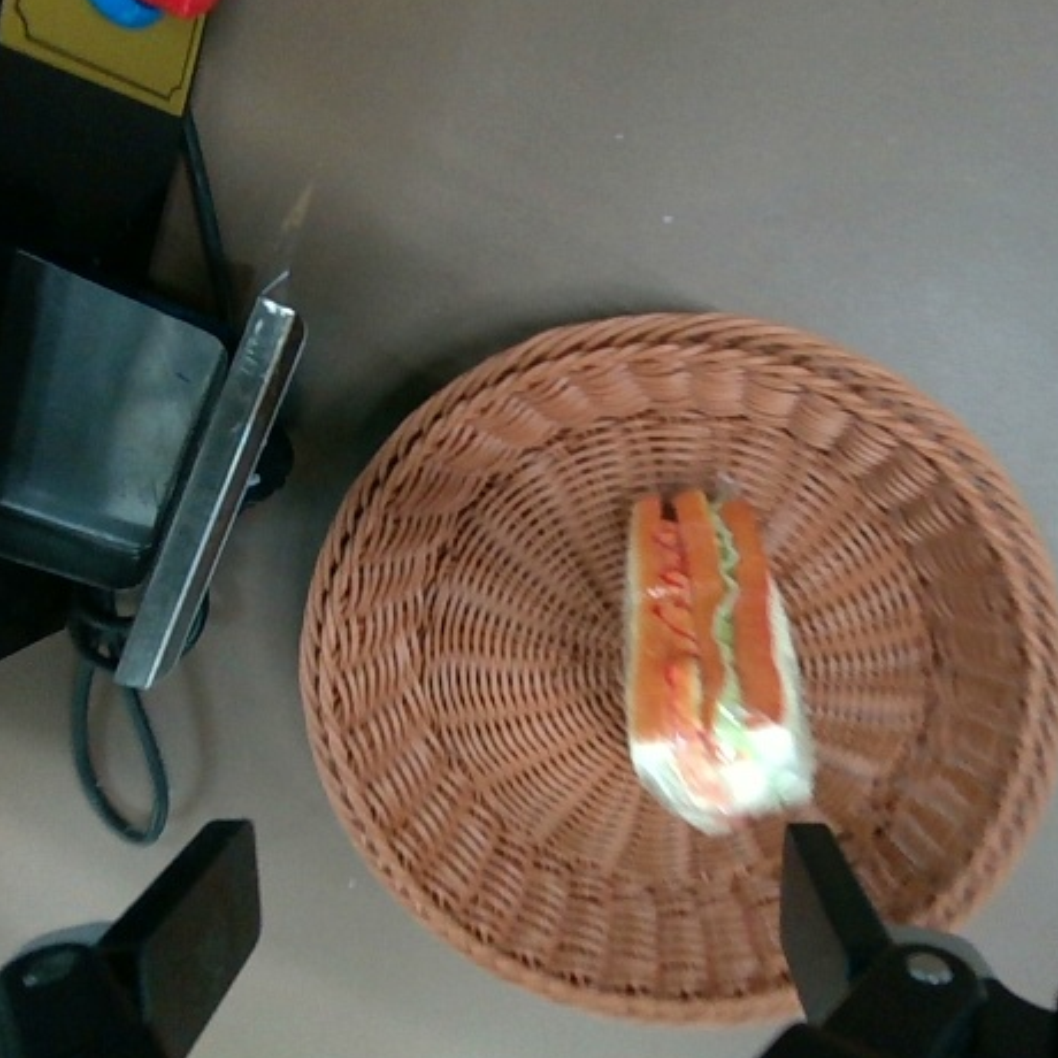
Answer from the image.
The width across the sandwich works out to 54 millimeters.
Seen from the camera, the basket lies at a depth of 395 millimeters.
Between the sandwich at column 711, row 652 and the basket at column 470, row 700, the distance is 151 millimeters.
